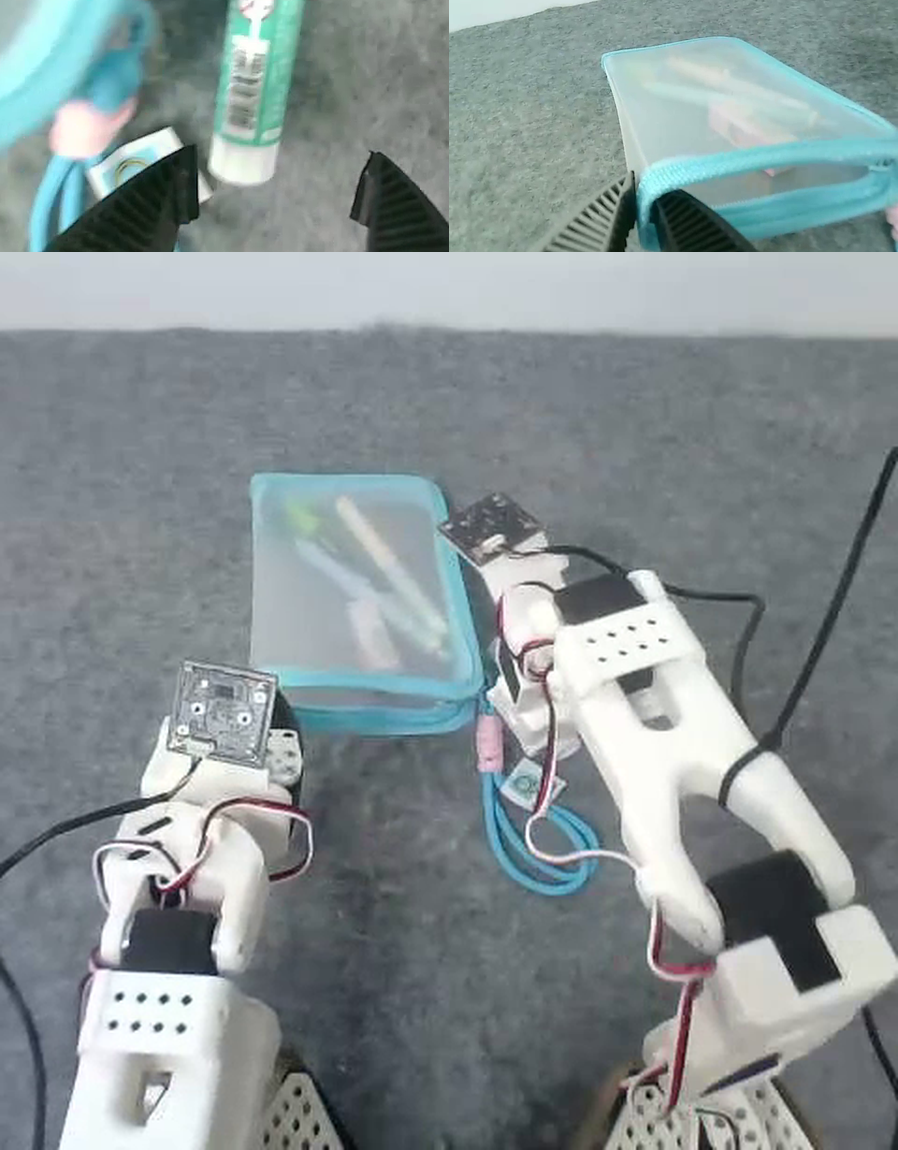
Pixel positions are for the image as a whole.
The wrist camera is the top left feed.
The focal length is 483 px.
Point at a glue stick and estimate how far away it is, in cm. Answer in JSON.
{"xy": [265, 82], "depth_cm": 13.2}
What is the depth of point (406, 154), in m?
0.158
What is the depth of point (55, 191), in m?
0.155
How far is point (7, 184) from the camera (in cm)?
15.7
